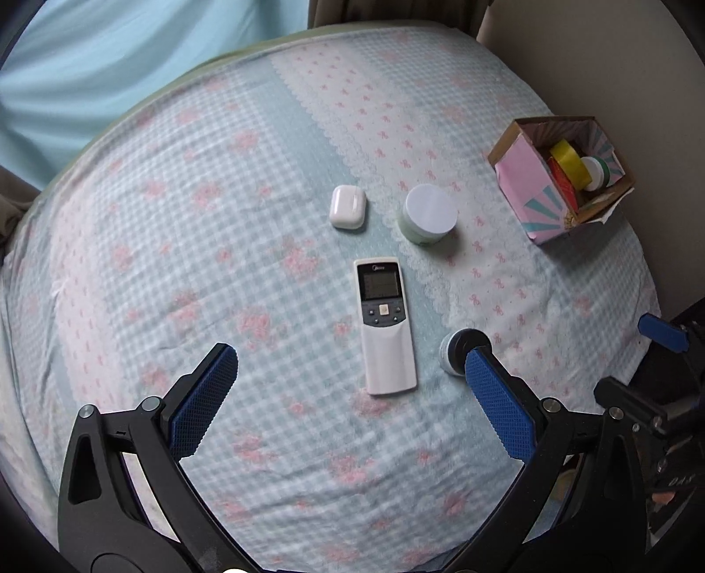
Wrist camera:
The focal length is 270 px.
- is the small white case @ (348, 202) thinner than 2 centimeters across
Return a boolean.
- False
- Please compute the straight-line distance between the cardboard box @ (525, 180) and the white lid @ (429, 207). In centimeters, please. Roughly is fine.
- Approx. 17 centimeters
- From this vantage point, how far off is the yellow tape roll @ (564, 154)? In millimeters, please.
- Approx. 332 millimeters
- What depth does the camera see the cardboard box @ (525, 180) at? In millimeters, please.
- Approx. 324 millimeters
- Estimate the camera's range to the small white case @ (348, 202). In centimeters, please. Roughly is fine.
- Approx. 33 centimeters
